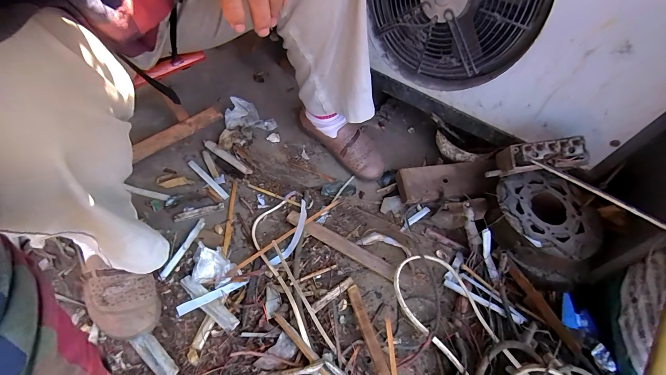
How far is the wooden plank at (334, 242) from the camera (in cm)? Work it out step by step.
Opposite edges: (288, 214), (393, 274)
Physical span ≈ 21.3 cm
Span in the image = √((393 − 288)² + (274 − 214)²) = 121 px
Focal length ≈ 300 px
Depth = focal length × physical span ÷ span in the image = 300 × 21.3 ÷ 121 = 52.8 cm
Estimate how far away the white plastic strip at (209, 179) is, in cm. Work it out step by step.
Opposite edges: (189, 161), (227, 198)
Physical span ≈ 10.6 cm
Span in the image = √((227 − 189)² + (198 − 161)²) = 53 px
Depth = focal length × physical span ÷ span in the image = 300 × 10.6 ÷ 53 = 60.0 cm
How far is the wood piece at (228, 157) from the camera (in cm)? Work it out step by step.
Opposite edges: (204, 140), (251, 173)
Physical span ≈ 12.1 cm
Span in the image = √((251 − 204)² + (173 − 140)²) = 57 px
Depth = focal length × physical span ÷ span in the image = 300 × 12.1 ÷ 57 = 63.7 cm
